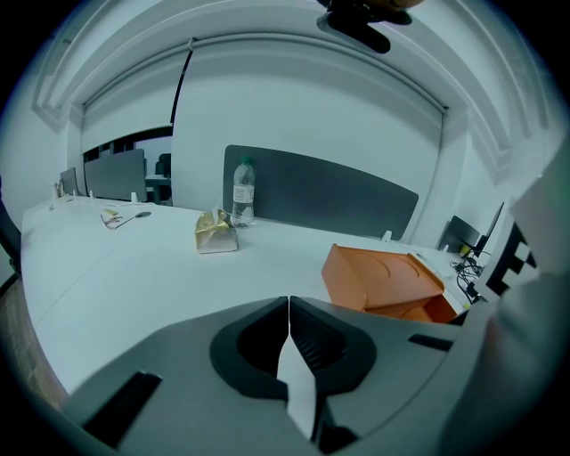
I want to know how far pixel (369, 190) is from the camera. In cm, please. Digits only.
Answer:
46.1
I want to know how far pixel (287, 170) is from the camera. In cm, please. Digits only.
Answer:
43.5
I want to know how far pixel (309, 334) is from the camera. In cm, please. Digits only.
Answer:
7.7
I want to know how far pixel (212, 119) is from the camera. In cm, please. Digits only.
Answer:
56.9
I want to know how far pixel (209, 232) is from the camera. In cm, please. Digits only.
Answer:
28.3
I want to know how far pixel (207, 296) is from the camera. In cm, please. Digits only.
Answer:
20.0
